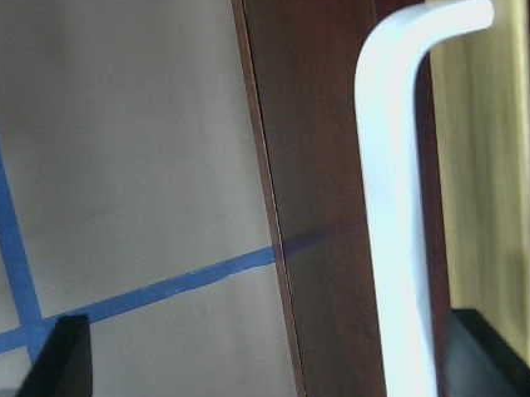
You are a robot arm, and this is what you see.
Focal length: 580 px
Query: How much up-down offset separates the handle from the TCP's approach line in the tool frame?
Result: Shift 3.0 inches up to line up.
Query: How far is the handle laterally from where the fingertips are?
Result: Roughly 1.0 inches right for the handle.
Query: depth of the handle
Result: Approximately 5.0 inches.
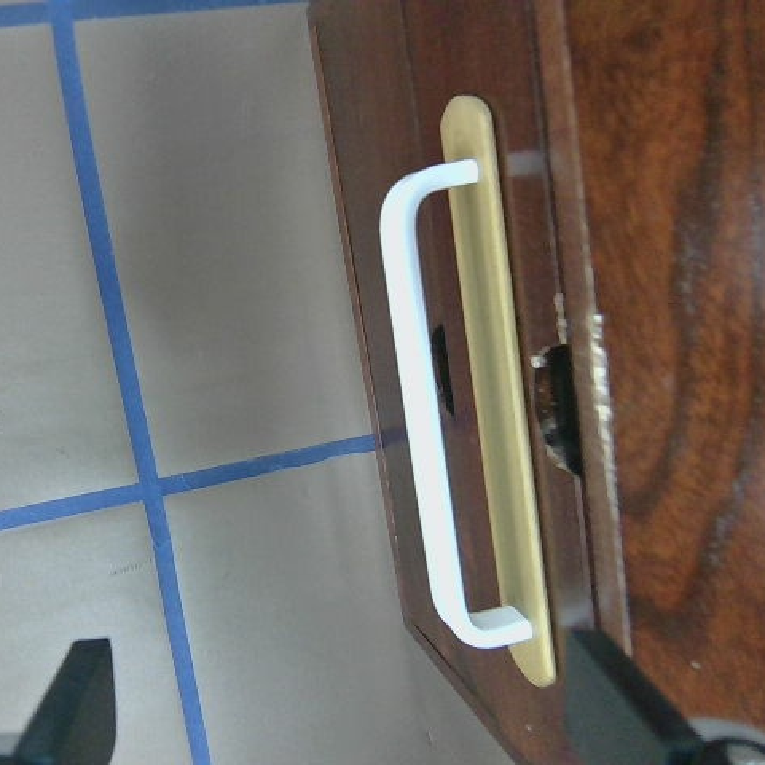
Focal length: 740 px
Query: How far is the handle at pixel (x=493, y=628) laterally from where the fingertips are?
Result: Roughly 2.4 inches right for the handle at pixel (x=493, y=628).
Query: depth of the handle at pixel (x=493, y=628)
Result: Approximately 10.1 inches.
